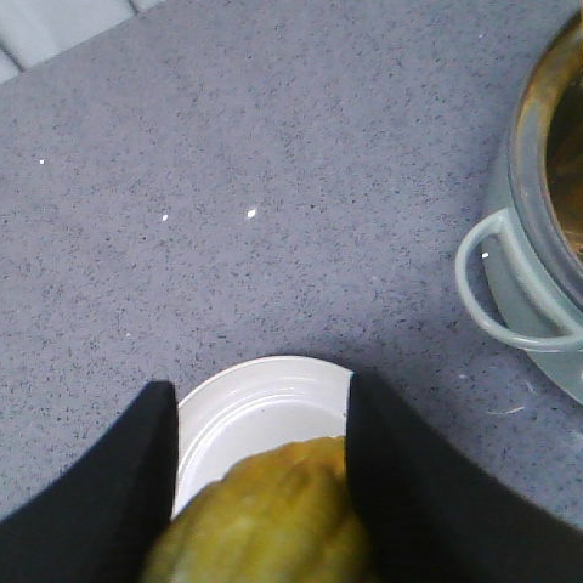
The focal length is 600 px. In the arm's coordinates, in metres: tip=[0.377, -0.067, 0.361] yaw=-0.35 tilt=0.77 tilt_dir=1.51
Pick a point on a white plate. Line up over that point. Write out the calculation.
White plate: at (265, 403)
Spot straight below the gripper: (286, 428)
Gap right in the picture ≈ -0.066 m
Gap up in the picture ≈ 0.039 m
Picture right, in the arm's axes = (cos(yaw), sin(yaw)) = (cos(-0.35), sin(-0.35)) = (0.939, -0.343)
Picture up, in the arm's axes = (-sin(yaw), cos(yaw)) = (0.343, 0.939)
Move = gap right × picture right + gap up × picture up = -0.066 × (0.939, -0.343) + 0.039 × (0.343, 0.939) = (-0.049, 0.059) m
Goal = tip + move = (0.377, -0.067) + (-0.049, 0.059) = (0.328, -0.008) m
Distance to move = √((-0.049)² + 0.059²) = 0.077 m
Lined up before moving (within 0.02 m)? 0.077 ≥ 0.02, so no
